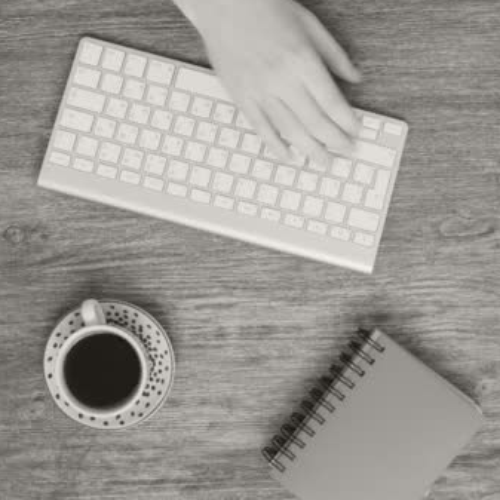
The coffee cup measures 76 mm across.
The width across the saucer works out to 107 mm.
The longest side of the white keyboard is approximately 283 mm.
